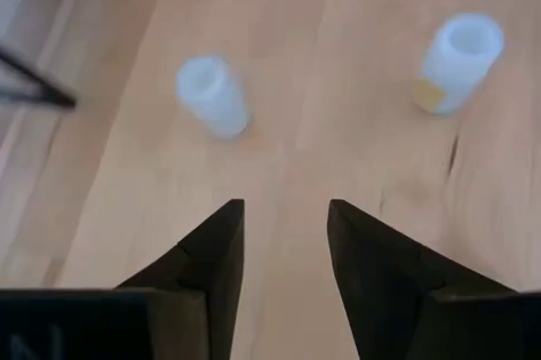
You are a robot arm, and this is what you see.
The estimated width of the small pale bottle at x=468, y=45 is 1.2 in.
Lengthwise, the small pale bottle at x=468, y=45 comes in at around 2.4 in.
